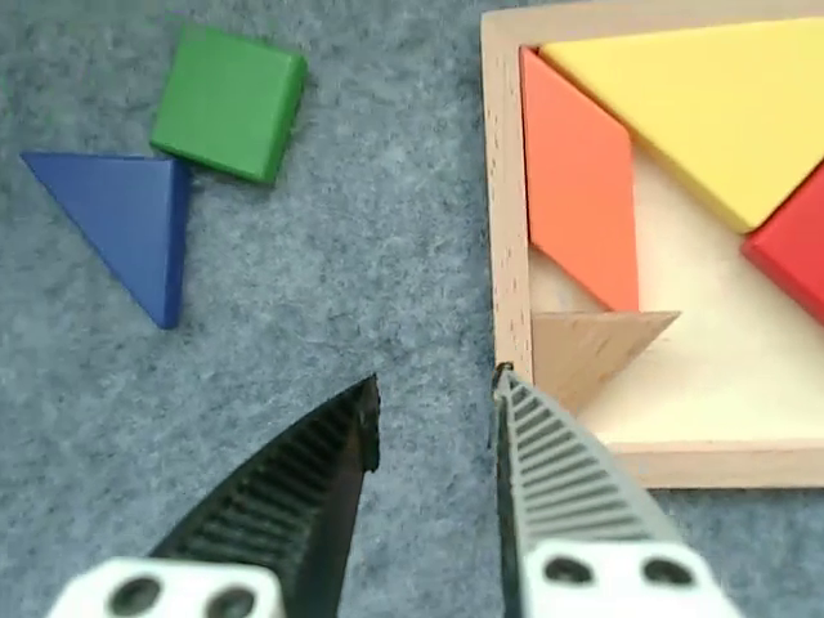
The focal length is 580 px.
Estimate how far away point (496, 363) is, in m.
0.150
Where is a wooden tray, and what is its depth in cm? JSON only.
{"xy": [505, 258], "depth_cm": 14.9}
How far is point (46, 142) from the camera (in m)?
0.174
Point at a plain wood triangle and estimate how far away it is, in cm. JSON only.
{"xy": [586, 348], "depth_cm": 15.1}
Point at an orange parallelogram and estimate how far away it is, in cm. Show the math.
Pixel: (578, 180)
Edges: (527, 182), (632, 178)
Size in pixels = √((632 - 527)² + (182 - 178)²) = 105 px
True size ≈ 2.5 cm
Distance = focal length · true size / size in pixels = 580 · 2.5 / 105 = 13.8 cm
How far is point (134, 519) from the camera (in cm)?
17.3
